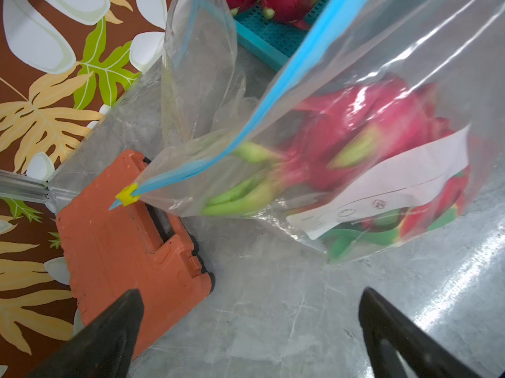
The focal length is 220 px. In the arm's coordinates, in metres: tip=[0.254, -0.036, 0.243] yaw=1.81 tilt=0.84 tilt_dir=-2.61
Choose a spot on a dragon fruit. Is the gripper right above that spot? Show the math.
Dragon fruit: at (288, 1)
Going straight down, the gripper lands at: (301, 271)
Offset right in the picture ~ 0.016 m, ignoring height (the point only appears left of the landing spot because of the viewpoint)
Offset up in the picture ~ 0.373 m
Picture right, in the arm's axes = (cos(yaw), sin(yaw)) = (cos(1.81), sin(1.81)) = (-0.237, 0.972)
Picture up, in the arm's axes = (-sin(yaw), cos(yaw)) = (-0.972, -0.237)
Move = offset right * picture right + offset up * picture up = 0.016 * (-0.237, 0.972) + 0.373 * (-0.972, -0.237) = (-0.366, -0.073) m
New position = tip + move = (0.254, -0.036) + (-0.366, -0.073) = (-0.112, -0.109) m
Distance to move = sqrt((-0.366)**2 + (-0.073)**2) = 0.373 m
Lined up (within 0.02 m)? 0.373 >= 0.02, so no
